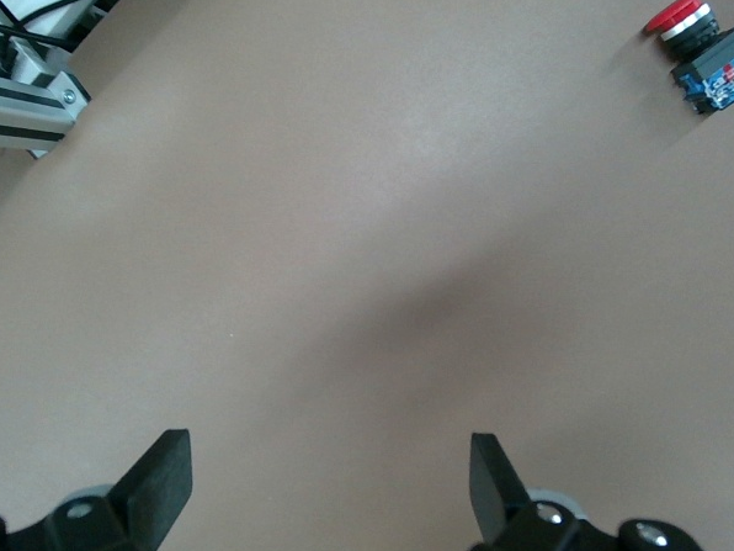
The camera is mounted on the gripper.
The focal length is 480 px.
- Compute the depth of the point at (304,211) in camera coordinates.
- Approximately 401 mm.
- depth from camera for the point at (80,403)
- The camera is 470 mm from the point at (80,403).
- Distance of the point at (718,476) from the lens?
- Around 392 mm.
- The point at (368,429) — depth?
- Estimated at 429 mm.
